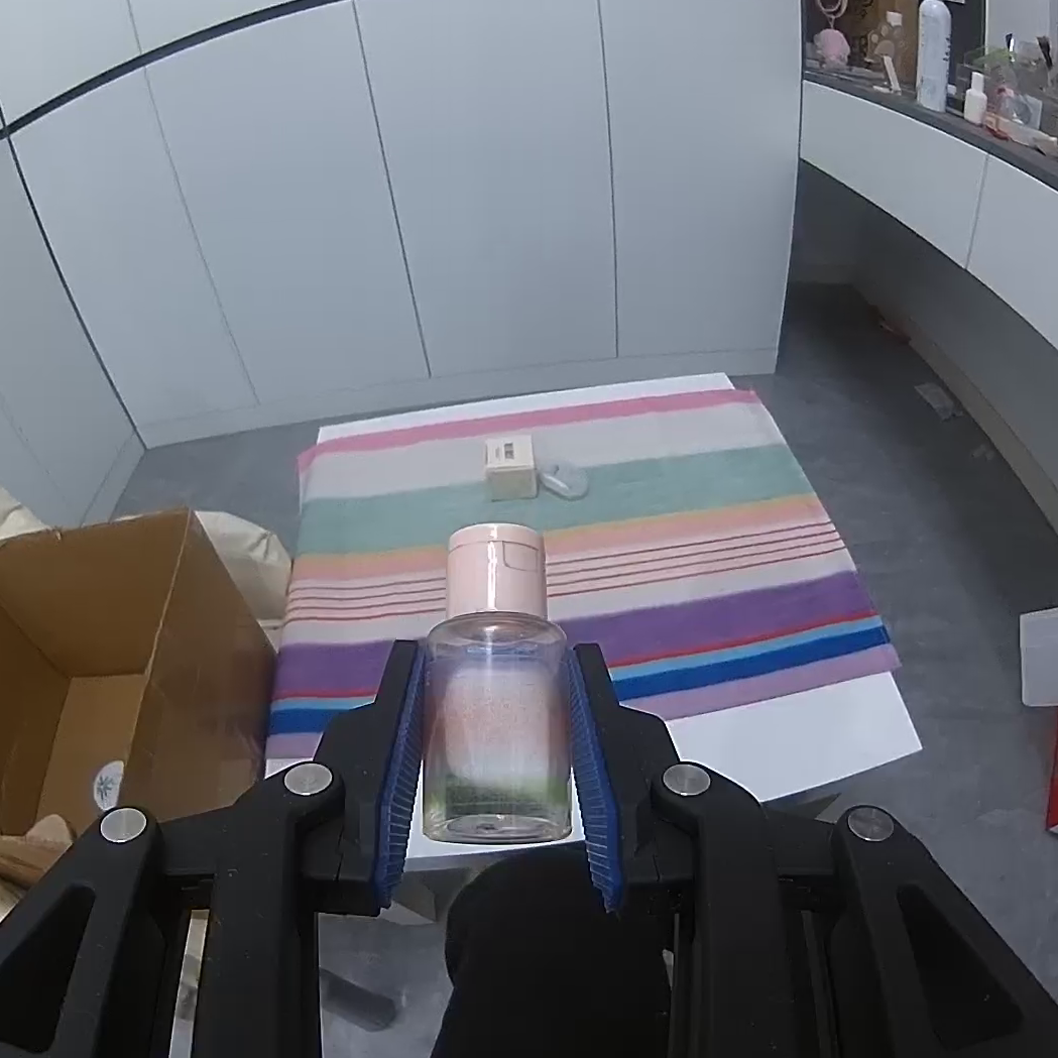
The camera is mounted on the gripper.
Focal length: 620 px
Question: To slide the striped cloth @ [698, 559] toward the centre of the photo, which side of it should I push, right or left?
Answer: right

Question: Which side of the cardboard box @ [93, 669] would you tap to send it away from the middle of the picture, right or left?
Answer: right

Question: Could the gripper sweep through the whole left half of the photo and hit the part of the striped cloth @ [698, 559]?
Answer: no

